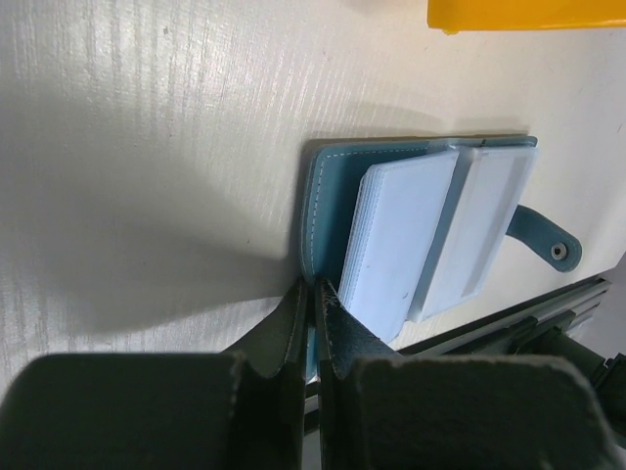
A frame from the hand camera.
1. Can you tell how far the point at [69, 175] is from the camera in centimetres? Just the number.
8.5
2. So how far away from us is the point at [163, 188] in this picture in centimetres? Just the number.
9.9
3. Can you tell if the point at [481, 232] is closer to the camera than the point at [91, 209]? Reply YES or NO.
NO
